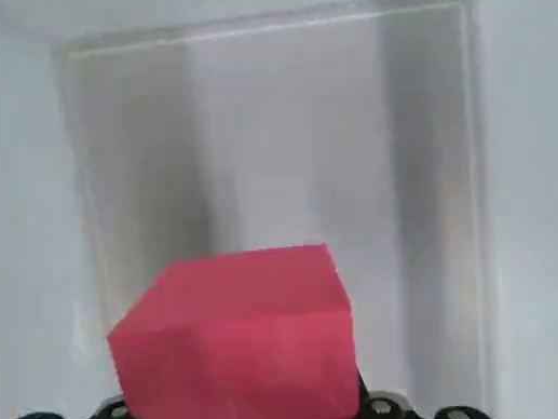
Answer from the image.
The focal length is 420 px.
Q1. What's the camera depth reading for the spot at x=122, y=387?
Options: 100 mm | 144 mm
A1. 100 mm

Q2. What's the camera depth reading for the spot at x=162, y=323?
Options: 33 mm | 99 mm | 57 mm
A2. 99 mm

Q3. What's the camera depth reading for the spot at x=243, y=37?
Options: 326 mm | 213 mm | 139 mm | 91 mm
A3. 213 mm

